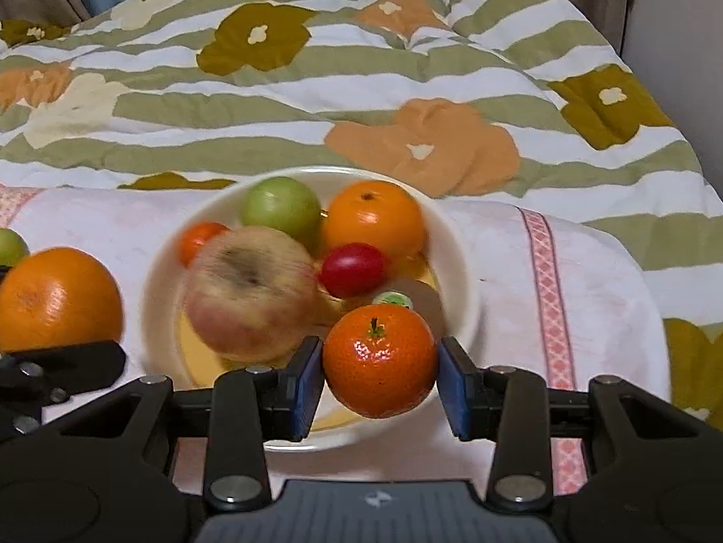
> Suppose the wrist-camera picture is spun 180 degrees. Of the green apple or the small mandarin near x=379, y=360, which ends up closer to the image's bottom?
the green apple
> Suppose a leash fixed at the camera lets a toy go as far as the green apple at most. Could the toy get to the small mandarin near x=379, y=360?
yes
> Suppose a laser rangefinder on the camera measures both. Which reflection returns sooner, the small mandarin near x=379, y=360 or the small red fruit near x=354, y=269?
the small mandarin
